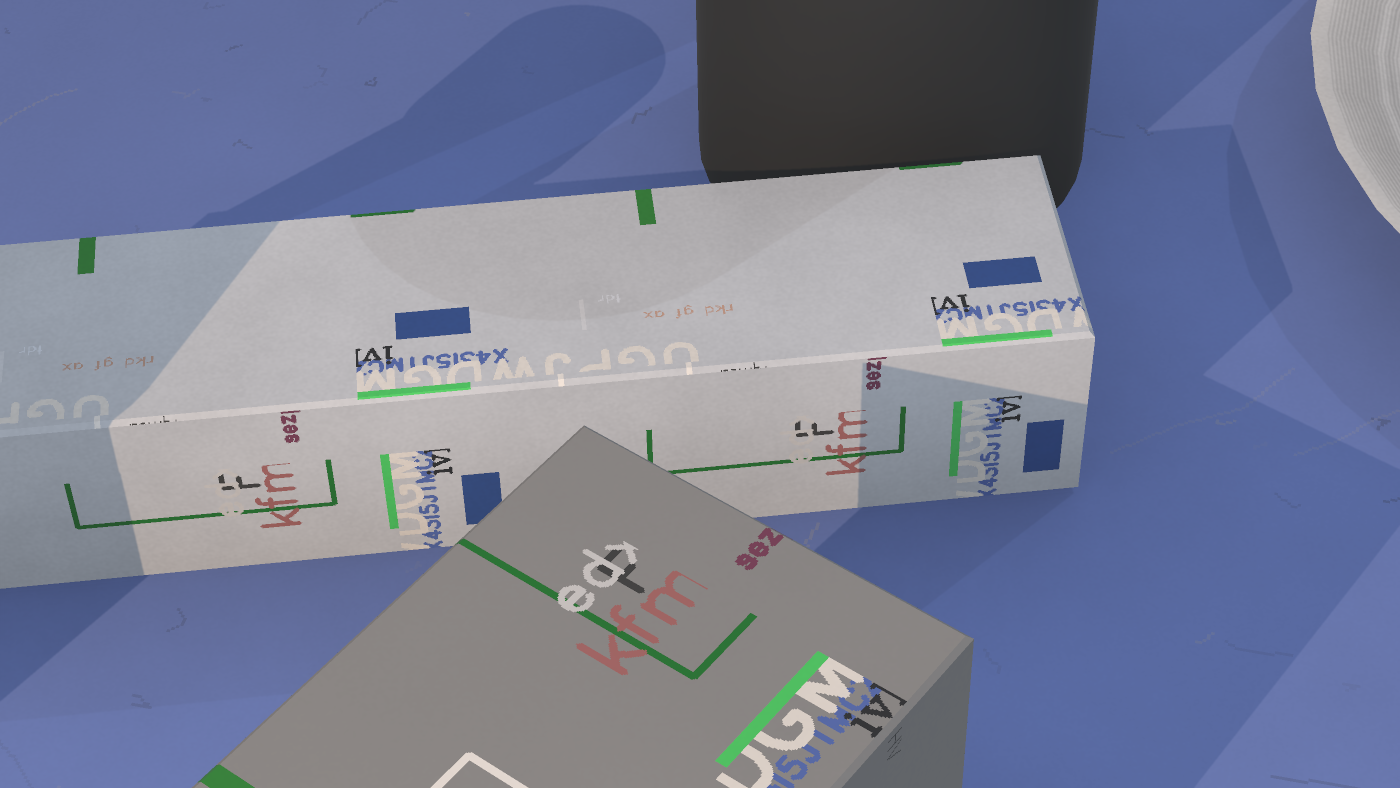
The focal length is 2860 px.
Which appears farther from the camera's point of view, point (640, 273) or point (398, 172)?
point (398, 172)

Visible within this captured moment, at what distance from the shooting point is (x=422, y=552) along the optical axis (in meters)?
0.472

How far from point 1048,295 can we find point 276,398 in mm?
124

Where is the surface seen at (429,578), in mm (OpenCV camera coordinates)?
(-35, 24, 374)

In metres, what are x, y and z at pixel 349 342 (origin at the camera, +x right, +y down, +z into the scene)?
(-0.056, -0.008, 0.455)

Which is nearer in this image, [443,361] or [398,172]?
[443,361]

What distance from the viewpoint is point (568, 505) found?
1.255 feet

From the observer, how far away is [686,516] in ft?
1.250

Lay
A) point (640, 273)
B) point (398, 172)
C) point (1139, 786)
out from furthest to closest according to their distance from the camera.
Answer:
1. point (398, 172)
2. point (640, 273)
3. point (1139, 786)

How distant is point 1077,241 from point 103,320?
0.178 metres

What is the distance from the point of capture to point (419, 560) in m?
0.471

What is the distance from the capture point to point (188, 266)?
0.468 metres

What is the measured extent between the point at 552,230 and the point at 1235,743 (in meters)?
0.138

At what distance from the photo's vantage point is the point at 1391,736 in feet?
1.451

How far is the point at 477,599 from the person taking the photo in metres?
0.371

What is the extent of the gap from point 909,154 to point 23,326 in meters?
0.154

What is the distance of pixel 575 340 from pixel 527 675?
0.102m

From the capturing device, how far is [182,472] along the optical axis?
45.3 cm

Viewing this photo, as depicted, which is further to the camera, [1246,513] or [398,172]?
[398,172]

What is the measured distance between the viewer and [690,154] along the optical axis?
0.542m

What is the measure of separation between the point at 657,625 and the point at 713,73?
17.1 centimetres

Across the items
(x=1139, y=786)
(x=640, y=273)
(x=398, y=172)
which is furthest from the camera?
(x=398, y=172)

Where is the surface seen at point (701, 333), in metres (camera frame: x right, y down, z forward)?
(0.000, -0.010, 0.455)
